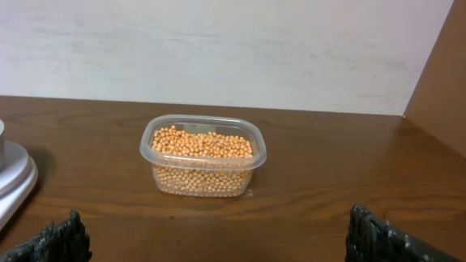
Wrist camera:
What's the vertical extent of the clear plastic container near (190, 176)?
about 2.8 inches
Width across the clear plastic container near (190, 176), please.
about 5.9 inches
